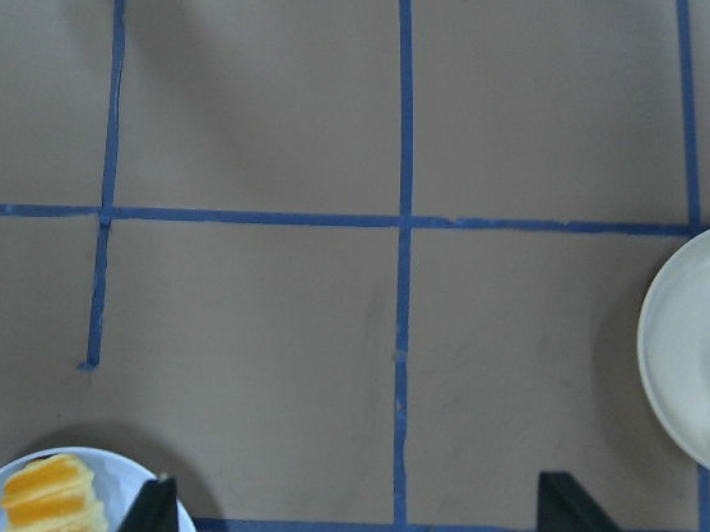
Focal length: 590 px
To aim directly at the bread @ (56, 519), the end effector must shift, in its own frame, down.
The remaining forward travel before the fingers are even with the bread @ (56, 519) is 23.7 cm.
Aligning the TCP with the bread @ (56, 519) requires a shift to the left.
